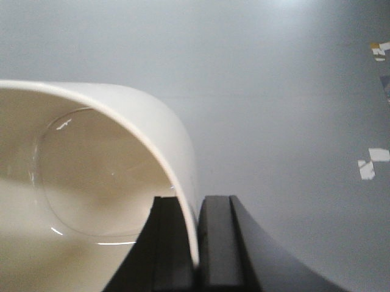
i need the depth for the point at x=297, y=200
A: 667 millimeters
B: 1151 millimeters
B: 1151 millimeters
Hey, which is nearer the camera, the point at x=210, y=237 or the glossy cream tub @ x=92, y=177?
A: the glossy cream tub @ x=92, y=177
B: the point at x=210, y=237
B: the point at x=210, y=237
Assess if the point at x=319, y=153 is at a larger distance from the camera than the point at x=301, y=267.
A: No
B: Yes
B: Yes
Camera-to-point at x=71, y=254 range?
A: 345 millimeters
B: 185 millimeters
B: 185 millimeters
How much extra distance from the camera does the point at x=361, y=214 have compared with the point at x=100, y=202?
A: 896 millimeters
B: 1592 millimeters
A: 896 millimeters
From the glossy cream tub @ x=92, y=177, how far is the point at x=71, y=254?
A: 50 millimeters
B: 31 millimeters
A: 50 millimeters
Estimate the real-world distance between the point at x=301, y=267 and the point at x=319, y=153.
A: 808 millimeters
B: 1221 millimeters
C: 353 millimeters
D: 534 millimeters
B: 1221 millimeters
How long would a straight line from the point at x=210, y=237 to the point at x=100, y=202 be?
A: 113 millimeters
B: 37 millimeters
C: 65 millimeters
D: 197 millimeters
A: 113 millimeters
